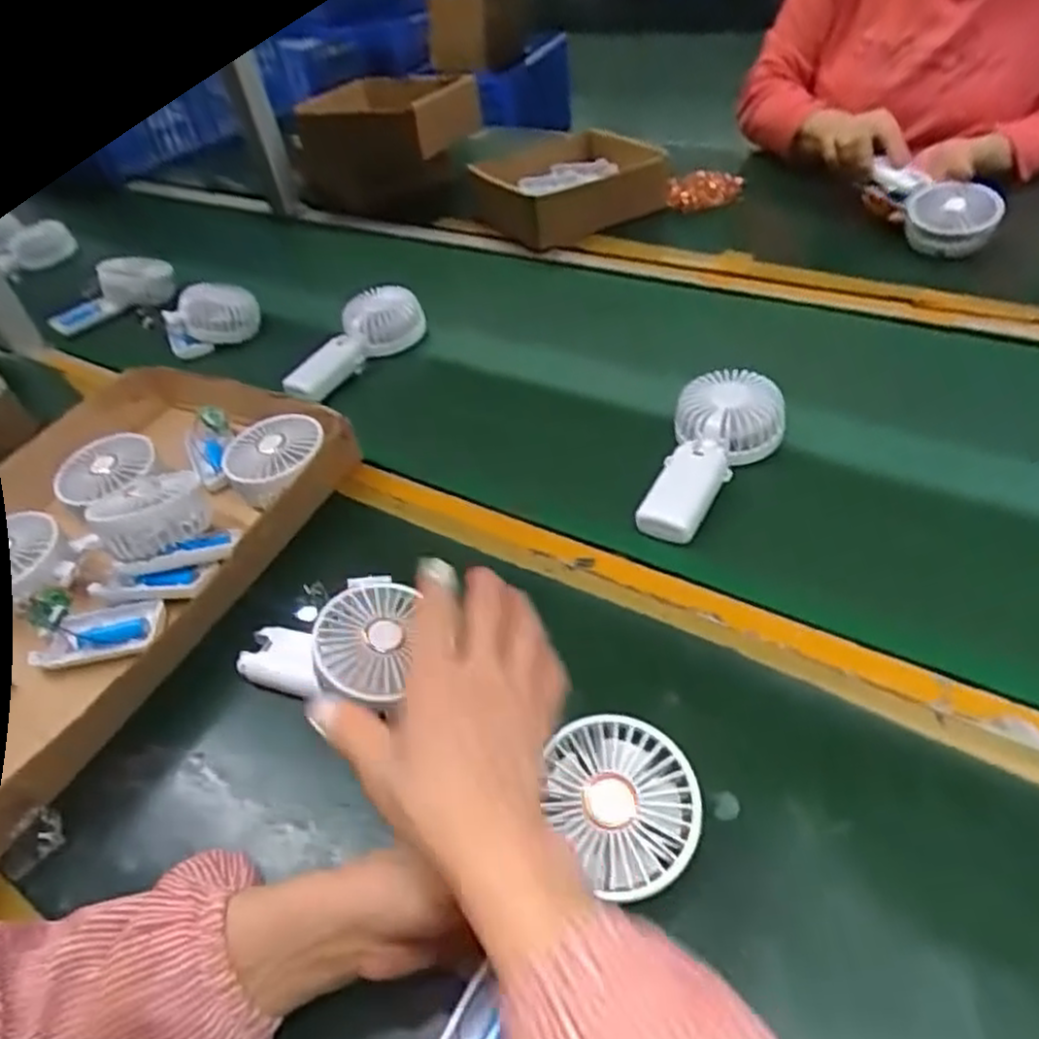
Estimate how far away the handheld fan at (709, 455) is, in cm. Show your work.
Edge pixels: (747, 369), (682, 544)
Actual size ≈ 14.9 cm
Apparent size = √((747 − 682)² + (544 − 369)²) = 187 px
Focal length ≈ 760 px
Depth = focal length × actual size ÷ apparent size = 760 × 14.9 ÷ 187 = 60.6 cm
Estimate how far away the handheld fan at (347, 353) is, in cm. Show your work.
Edge pixels: (281, 386), (420, 302)
Actual size ≈ 17.4 cm
Apparent size = √((420 − 281)² + (386 − 302)²) = 162 px
Depth = focal length × actual size ÷ apparent size = 760 × 17.4 ÷ 162 = 81.6 cm
